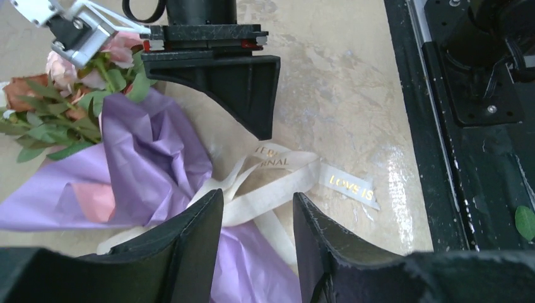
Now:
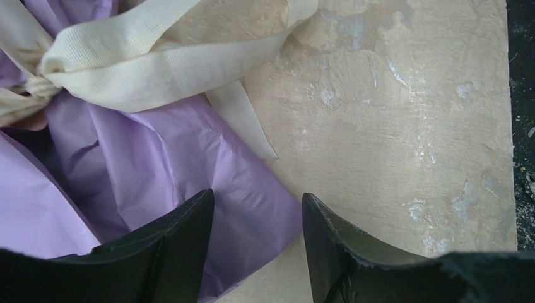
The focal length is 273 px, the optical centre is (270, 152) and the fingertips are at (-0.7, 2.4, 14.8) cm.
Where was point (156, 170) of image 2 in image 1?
[226, 268]
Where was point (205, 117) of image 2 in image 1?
[259, 240]
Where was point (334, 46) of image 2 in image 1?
[332, 196]
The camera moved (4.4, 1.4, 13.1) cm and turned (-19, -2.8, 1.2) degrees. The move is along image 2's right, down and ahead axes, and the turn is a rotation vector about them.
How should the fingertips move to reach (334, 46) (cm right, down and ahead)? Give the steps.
In image 1: (332, 196)
Lens distortion: small
With the camera's turn undone = (332, 196) rotated by (19, 2.8, -1.2) degrees = (346, 103)
Disparity in y = 103 − 46 = 57 px
Pixels from centre = 103 − 152 = -49 px
Depth = (focal length × move down − pixels from centre × move ahead) / disparity = (273 × 1.4 − (-49) × 13.1) / 57 = (382.2 − (-641.9)) / 57 = 1024.1 / 57 = 18.0 cm
Right of the camera = (x − centre x) × depth / focal length = (334 − 270) × 18.0 / 273 = 4.2 cm
Down from the camera = (y − centre y) × depth / focal length = (46 − 152) × 18.0 / 273 = -7.0 cm
From the fingertips = (right, down, depth) − fingertips = (4.2, -7.0, 18.0) − (-0.7, 2.4, 14.8) = (4.9, -9.4, 3.2) cm
Between the fingers? no
